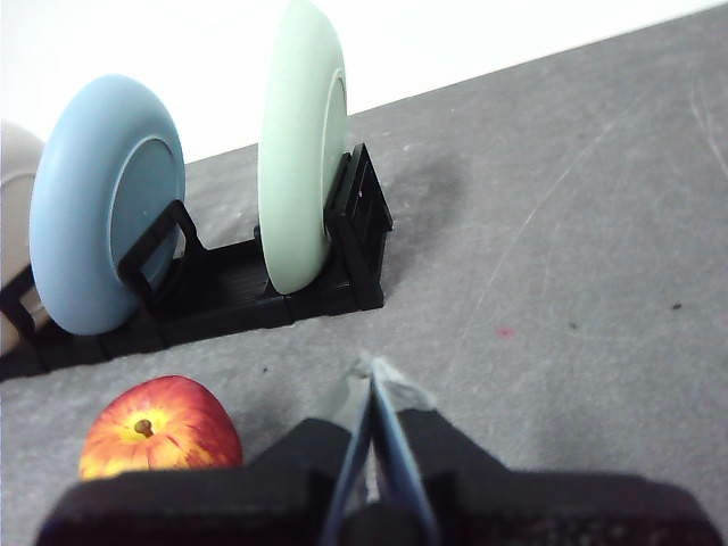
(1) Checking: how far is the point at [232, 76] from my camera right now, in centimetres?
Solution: 76.3
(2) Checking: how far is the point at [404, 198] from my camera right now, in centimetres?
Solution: 49.3
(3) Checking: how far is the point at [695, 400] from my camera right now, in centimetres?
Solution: 23.2
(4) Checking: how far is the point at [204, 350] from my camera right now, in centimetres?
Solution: 39.5
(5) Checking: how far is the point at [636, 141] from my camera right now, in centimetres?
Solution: 43.3
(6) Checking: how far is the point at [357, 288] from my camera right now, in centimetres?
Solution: 36.1
